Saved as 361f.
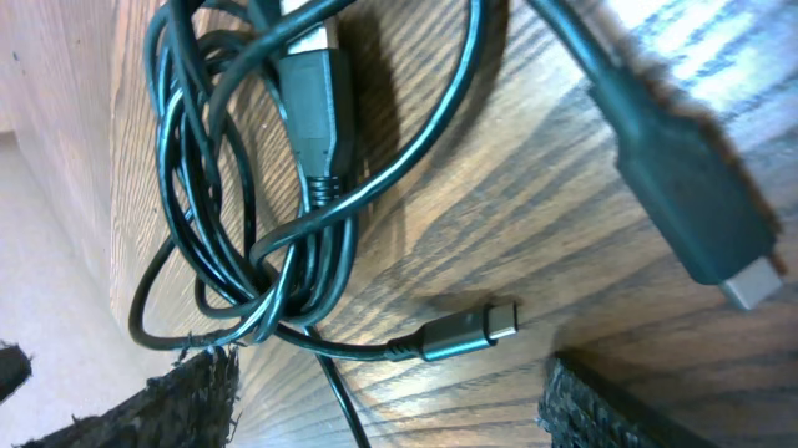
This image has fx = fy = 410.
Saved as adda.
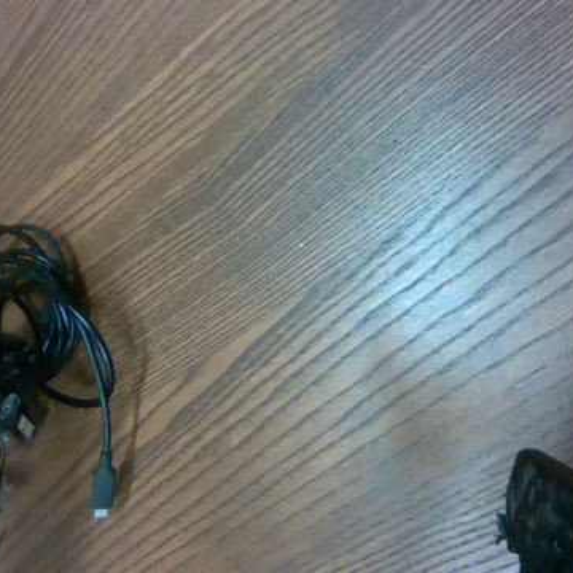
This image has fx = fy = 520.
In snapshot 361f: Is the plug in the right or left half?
Right
